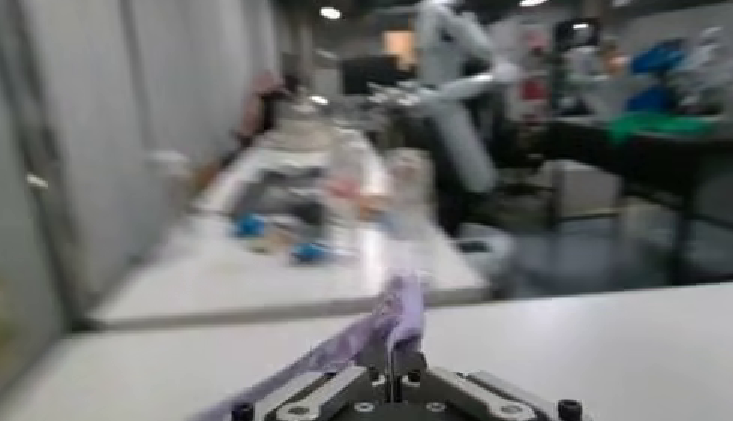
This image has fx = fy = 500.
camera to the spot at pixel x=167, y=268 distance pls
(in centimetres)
That's 89.8 cm.
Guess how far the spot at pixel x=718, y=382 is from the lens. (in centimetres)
Somewhere near 49.5 cm.
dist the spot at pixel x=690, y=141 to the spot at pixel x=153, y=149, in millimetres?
About 2840 mm, straight-line.
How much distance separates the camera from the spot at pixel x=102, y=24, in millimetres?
2494 mm.
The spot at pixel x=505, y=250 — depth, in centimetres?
The spot at pixel x=505, y=250 sits about 239.0 cm away.
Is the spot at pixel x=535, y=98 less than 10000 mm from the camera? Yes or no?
yes
